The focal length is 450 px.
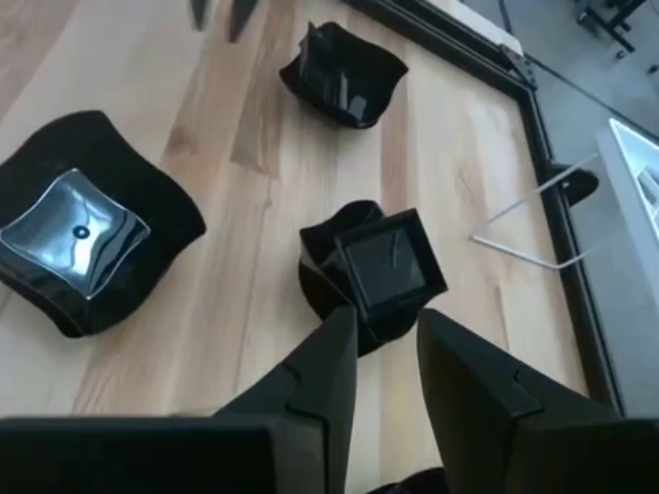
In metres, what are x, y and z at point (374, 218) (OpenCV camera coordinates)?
(0.032, -0.020, 0.314)

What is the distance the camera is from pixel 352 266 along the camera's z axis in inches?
11.90

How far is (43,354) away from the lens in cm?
22.2

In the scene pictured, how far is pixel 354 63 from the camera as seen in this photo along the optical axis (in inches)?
15.16

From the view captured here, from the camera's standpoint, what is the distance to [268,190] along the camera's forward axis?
1.103ft

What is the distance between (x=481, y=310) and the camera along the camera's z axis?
15.16 inches

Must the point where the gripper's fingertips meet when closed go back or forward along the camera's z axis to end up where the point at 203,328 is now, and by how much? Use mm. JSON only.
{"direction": "forward", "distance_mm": 156}

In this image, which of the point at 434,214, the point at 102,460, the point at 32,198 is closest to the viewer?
the point at 102,460

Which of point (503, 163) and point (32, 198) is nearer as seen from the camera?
point (32, 198)

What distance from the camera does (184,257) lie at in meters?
0.280

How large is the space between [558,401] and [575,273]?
45.5 centimetres

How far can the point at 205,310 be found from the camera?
0.887 ft

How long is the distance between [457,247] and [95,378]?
0.305 meters

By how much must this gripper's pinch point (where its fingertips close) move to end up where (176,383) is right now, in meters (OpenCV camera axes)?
(-0.097, 0.055, 0.136)

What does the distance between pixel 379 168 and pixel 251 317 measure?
196 millimetres

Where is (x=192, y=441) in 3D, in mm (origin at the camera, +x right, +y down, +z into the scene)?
(-11, 15, 36)

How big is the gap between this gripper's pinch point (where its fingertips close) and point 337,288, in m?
0.166

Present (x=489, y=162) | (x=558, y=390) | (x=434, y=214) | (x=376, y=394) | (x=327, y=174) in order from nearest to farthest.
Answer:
1. (x=558, y=390)
2. (x=376, y=394)
3. (x=327, y=174)
4. (x=434, y=214)
5. (x=489, y=162)

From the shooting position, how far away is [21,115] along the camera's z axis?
0.272m

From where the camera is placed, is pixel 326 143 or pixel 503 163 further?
pixel 503 163

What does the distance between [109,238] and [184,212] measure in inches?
1.71

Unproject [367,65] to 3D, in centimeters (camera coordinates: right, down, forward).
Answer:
(3.3, -15.9, 38.9)

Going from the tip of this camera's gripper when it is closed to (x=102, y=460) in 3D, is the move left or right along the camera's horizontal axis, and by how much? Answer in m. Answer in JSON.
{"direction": "left", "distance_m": 0.033}

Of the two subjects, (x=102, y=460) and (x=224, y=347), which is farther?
(x=224, y=347)

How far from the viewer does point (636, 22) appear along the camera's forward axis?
4.309 metres

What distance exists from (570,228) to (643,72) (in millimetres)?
4695

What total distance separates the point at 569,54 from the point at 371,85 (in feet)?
12.088
